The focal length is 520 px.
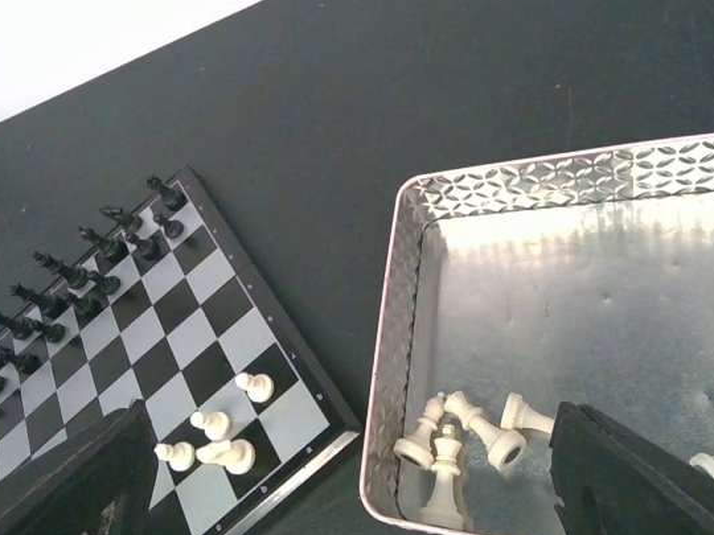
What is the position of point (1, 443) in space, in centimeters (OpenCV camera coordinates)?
(-25.8, 12.8, 36.5)

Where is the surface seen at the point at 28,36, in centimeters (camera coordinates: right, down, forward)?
(-40.6, -28.6, 61.1)

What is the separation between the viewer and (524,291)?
0.904 feet

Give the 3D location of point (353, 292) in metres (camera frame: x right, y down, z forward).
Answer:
(-0.002, 0.015, 0.322)

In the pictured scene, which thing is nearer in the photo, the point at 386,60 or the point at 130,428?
the point at 130,428

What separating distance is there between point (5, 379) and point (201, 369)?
196 mm

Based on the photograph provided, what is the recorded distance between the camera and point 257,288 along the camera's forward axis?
33.5 centimetres

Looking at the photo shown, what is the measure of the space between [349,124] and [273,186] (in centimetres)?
7.5

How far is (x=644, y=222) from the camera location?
26.6 cm

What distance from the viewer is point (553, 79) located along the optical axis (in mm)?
335

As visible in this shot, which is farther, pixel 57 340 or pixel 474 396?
pixel 57 340

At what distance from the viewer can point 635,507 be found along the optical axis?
70 millimetres

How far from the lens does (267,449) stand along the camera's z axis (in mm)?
278

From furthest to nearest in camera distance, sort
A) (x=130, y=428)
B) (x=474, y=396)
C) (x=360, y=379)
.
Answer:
(x=360, y=379), (x=474, y=396), (x=130, y=428)

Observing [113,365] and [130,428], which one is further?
[113,365]

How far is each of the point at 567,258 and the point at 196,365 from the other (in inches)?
8.98

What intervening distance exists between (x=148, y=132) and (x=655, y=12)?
439mm

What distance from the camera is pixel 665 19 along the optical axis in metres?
0.32

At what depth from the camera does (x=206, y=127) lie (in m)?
0.47

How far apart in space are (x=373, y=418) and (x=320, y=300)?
112mm

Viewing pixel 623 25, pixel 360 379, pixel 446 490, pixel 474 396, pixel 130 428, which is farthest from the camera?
pixel 623 25

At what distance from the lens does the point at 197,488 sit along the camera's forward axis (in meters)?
0.28

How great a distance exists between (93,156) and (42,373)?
0.835ft
